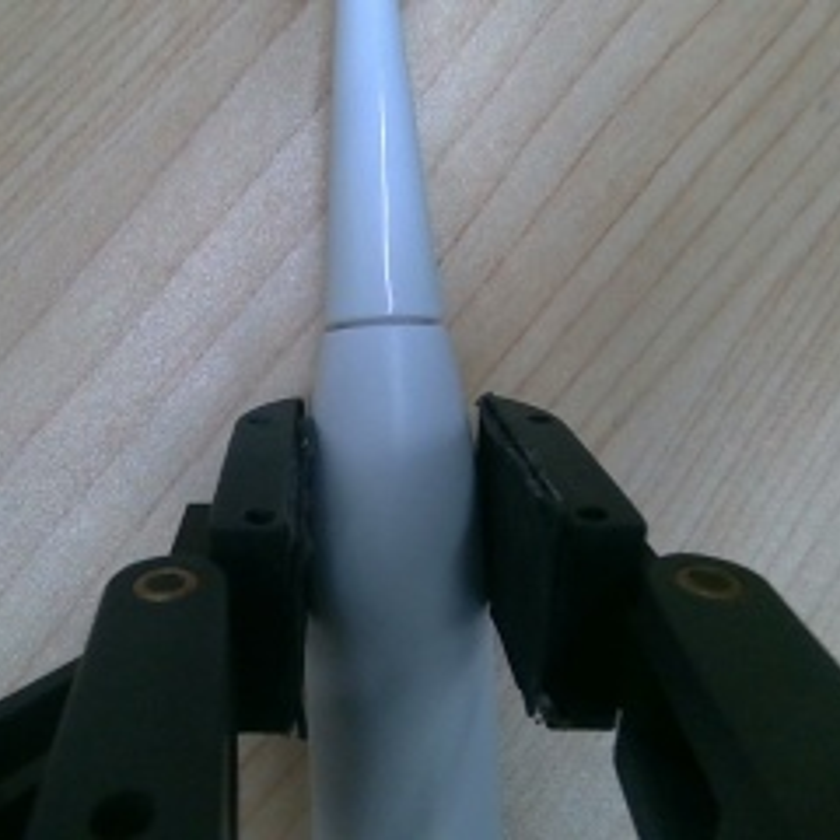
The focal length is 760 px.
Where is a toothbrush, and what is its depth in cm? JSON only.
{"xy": [400, 677], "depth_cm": 8.4}
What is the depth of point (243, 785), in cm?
11.2
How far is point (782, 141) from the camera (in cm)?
11.6
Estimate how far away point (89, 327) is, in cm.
11.0
